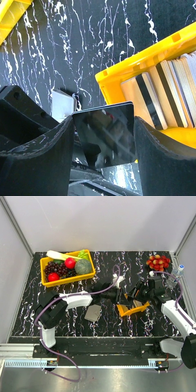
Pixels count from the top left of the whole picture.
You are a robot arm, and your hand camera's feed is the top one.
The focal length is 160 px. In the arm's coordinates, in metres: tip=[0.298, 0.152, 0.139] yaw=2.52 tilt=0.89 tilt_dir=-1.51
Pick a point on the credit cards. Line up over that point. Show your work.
Credit cards: pixel (187, 90)
Going straight down, the gripper lands at: (105, 120)
Offset right in the picture ≈ 0.049 m
Offset up in the picture ≈ 0.021 m
Picture right, in the arm's axes = (cos(yaw), sin(yaw)) = (cos(2.52), sin(2.52)) = (-0.813, 0.582)
Picture up, in the arm's axes = (-sin(yaw), cos(yaw)) = (-0.582, -0.813)
Move = offset right × picture right + offset up × picture up = 0.049 × (-0.813, 0.582) + 0.021 × (-0.582, -0.813) = (-0.052, 0.011) m
Target = tip + move = (0.298, 0.152) + (-0.052, 0.011) = (0.246, 0.163) m
Length of the move = √((-0.052)² + 0.011²) = 0.053 m
Lined up before moving (within 0.02 m)? 0.053 ≥ 0.02, so no
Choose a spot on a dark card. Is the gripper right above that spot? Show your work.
Dark card: pixel (103, 141)
Going straight down, the gripper lands at: (105, 120)
Offset right in the picture ≈ -0.003 m
Offset up in the picture ≈ -0.022 m
Picture right, in the arm's axes = (cos(yaw), sin(yaw)) = (cos(2.52), sin(2.52)) = (-0.813, 0.582)
Picture up, in the arm's axes = (-sin(yaw), cos(yaw)) = (-0.582, -0.813)
Move = offset right × picture right + offset up × picture up = -0.003 × (-0.813, 0.582) + (-0.022) × (-0.582, -0.813) = (0.015, 0.016) m
Target = tip + move = (0.298, 0.152) + (0.015, 0.016) = (0.313, 0.168) m
Length of the move = √(0.015² + 0.016²) = 0.022 m
Lined up (within 0.02 m)? 0.022 ≥ 0.02, so no
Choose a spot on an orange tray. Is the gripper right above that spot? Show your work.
Orange tray: pixel (138, 63)
Going straight down, the gripper lands at: (105, 120)
Offset right in the picture ≈ 0.006 m
Offset up in the picture ≈ 0.052 m
Picture right, in the arm's axes = (cos(yaw), sin(yaw)) = (cos(2.52), sin(2.52)) = (-0.813, 0.582)
Picture up, in the arm's axes = (-sin(yaw), cos(yaw)) = (-0.582, -0.813)
Move = offset right × picture right + offset up × picture up = 0.006 × (-0.813, 0.582) + 0.052 × (-0.582, -0.813) = (-0.035, -0.039) m
Target = tip + move = (0.298, 0.152) + (-0.035, -0.039) = (0.263, 0.113) m
Length of the move = √((-0.035)² + (-0.039)²) = 0.052 m
Lined up (within 0.02 m)? 0.052 ≥ 0.02, so no
